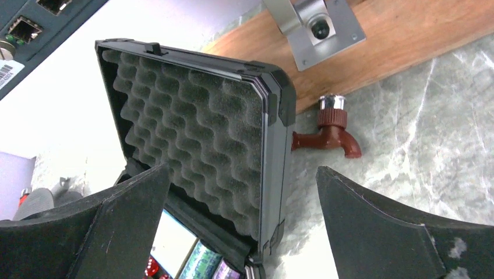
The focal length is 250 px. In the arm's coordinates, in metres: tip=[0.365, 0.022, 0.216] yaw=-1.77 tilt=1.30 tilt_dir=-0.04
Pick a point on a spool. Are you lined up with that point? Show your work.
Spool: pixel (203, 261)
Going straight down, the gripper lands at: (332, 206)
Error right in the image ~ -0.160 m
Error up in the image ~ -0.066 m
Image right, in the arm's axes = (cos(yaw), sin(yaw)) = (cos(-1.77), sin(-1.77)) = (-0.198, -0.980)
Image up, in the arm's axes = (-sin(yaw), cos(yaw)) = (0.980, -0.198)
Move = error right * image right + error up * image up = -0.160 * (-0.198, -0.980) + (-0.066) * (0.980, -0.198) = (-0.033, 0.170) m
New position = tip + move = (0.365, 0.022) + (-0.033, 0.170) = (0.332, 0.192) m
Length of the move = sqrt((-0.033)**2 + 0.170**2) = 0.173 m
Lined up (within 0.02 m)? 0.173 >= 0.02, so no
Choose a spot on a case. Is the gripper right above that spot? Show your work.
Case: pixel (216, 232)
Going straight down, the gripper lands at: (332, 206)
Error right in the image ~ -0.130 m
Error up in the image ~ -0.030 m
Image right, in the arm's axes = (cos(yaw), sin(yaw)) = (cos(-1.77), sin(-1.77)) = (-0.198, -0.980)
Image up, in the arm's axes = (-sin(yaw), cos(yaw)) = (0.980, -0.198)
Move = error right * image right + error up * image up = -0.130 * (-0.198, -0.980) + (-0.030) * (0.980, -0.198) = (-0.004, 0.133) m
New position = tip + move = (0.365, 0.022) + (-0.004, 0.133) = (0.361, 0.155) m
Length of the move = sqrt((-0.004)**2 + 0.133**2) = 0.133 m
Lined up (within 0.02 m)? 0.133 >= 0.02, so no
